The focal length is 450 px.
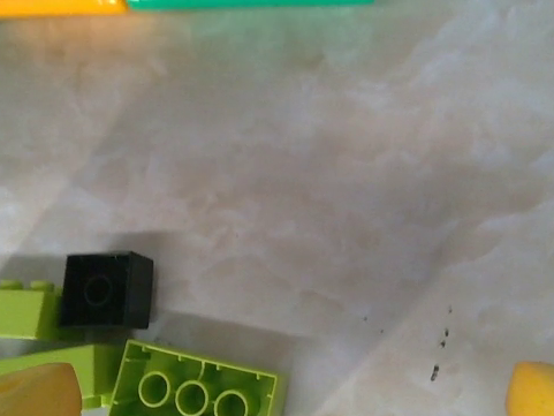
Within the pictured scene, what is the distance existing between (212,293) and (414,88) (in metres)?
0.133

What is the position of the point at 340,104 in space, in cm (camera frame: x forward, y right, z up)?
(21.7, 3.0, 5.0)

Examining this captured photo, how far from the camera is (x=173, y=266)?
21.2 centimetres

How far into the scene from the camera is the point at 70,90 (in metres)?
0.259

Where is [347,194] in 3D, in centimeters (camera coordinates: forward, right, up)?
(20.3, 3.2, 0.6)

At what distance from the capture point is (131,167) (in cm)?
23.4

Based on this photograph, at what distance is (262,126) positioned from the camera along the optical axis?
223 millimetres

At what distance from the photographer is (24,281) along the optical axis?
0.228 m

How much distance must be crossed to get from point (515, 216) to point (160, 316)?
0.159 metres

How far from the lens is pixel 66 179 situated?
24.1 cm

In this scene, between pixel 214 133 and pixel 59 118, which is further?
pixel 59 118

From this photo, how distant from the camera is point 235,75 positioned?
9.29 inches

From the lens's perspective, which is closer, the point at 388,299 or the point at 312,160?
the point at 388,299

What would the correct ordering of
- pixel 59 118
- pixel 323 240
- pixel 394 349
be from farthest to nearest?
pixel 59 118 > pixel 323 240 > pixel 394 349

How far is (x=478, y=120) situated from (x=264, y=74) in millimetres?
106

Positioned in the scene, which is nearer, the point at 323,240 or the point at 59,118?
the point at 323,240

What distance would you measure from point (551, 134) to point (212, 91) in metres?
0.160

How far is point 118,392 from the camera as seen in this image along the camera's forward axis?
0.175 metres

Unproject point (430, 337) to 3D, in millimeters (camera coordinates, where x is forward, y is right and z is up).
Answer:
(177, 61, -51)

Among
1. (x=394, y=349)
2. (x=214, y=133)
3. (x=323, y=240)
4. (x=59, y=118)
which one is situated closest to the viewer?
(x=394, y=349)

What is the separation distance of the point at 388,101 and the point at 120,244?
145mm

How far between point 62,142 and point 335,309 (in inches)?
6.76

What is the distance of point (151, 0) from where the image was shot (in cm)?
22.1
